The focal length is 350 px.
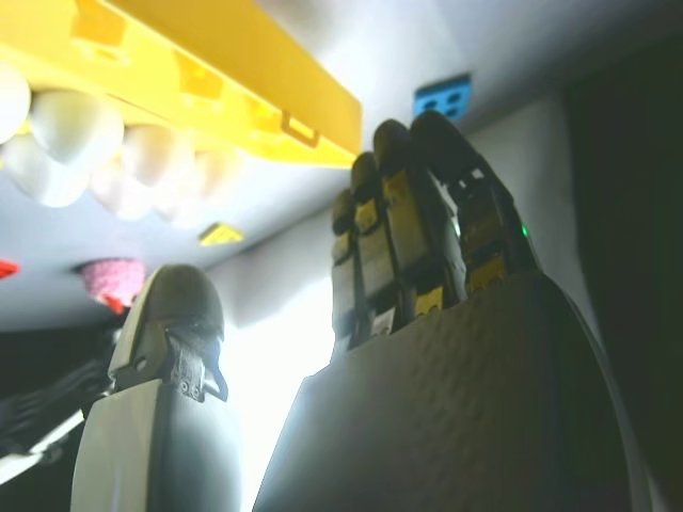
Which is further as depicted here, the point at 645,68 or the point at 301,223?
the point at 301,223

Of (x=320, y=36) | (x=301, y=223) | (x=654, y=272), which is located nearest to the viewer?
(x=320, y=36)

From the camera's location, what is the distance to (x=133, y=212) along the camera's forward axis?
242 mm

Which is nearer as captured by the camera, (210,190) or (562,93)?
(210,190)

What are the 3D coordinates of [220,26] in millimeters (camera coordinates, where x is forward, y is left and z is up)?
(129, 54, 91)

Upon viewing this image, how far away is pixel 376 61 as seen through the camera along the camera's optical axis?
0.24 m

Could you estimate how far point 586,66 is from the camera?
1.020 feet

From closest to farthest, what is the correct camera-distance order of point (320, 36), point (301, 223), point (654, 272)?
1. point (320, 36)
2. point (654, 272)
3. point (301, 223)

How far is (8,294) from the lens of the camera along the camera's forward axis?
46.5 centimetres

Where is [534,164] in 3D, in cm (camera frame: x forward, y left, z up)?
(35.0, -16.8, 10.7)

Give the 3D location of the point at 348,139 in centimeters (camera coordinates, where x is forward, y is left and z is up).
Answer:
(20.7, 1.0, 7.8)

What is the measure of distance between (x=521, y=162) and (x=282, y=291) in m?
0.35

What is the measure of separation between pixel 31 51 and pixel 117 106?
46mm

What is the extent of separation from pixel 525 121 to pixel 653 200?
0.14 meters

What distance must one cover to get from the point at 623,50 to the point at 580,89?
0.04m

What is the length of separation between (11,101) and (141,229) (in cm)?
26.1

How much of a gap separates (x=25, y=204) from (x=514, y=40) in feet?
1.35

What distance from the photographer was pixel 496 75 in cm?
29.1

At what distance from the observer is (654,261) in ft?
0.99

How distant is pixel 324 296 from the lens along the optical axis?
47.9 cm

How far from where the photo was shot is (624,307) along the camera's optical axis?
0.31 meters

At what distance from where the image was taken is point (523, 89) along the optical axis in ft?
1.05

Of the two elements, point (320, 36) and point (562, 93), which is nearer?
point (320, 36)
